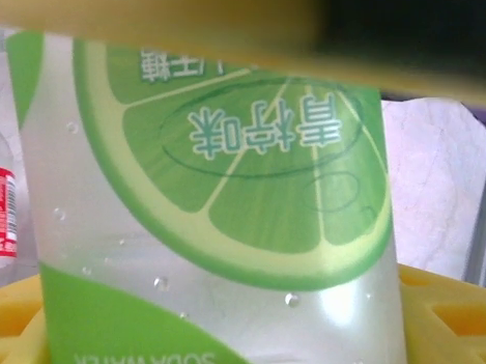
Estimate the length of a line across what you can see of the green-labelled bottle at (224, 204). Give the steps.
Actual size ~ 5.1 cm
Edges: (32, 204), (391, 204)
Size in pixels = 391 - 32 = 359 px
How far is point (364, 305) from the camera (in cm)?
5.3
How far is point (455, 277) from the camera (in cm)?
40.7
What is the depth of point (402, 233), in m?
0.397
